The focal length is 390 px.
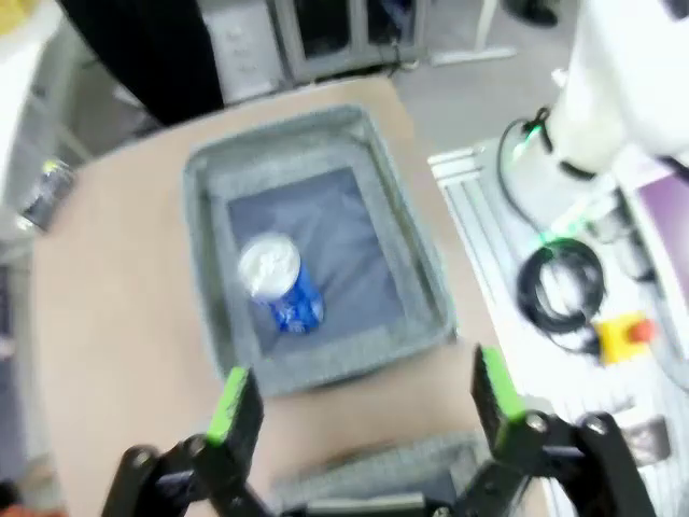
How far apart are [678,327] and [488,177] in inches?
16.82

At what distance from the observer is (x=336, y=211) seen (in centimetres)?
45.8

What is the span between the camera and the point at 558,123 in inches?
16.71

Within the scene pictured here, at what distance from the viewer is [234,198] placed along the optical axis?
0.466 meters

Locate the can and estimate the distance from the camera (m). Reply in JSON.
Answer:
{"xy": [280, 296], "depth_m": 0.300}

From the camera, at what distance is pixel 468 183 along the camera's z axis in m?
0.623

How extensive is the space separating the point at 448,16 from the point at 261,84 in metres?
1.115

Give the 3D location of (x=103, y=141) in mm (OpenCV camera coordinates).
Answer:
(-1212, -617, 1639)

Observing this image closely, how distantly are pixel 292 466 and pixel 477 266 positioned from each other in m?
0.396

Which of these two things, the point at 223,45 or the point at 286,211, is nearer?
the point at 286,211

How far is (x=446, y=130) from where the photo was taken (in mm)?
1589

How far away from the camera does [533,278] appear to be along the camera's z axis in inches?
21.12

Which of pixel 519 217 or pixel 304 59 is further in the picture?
pixel 304 59

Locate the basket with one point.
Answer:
[424,284]

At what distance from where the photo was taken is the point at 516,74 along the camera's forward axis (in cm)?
169.1

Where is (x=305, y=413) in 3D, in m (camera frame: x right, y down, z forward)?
(-0.042, 0.157, 0.392)

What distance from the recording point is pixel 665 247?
1.629ft

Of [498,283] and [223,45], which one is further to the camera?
[223,45]
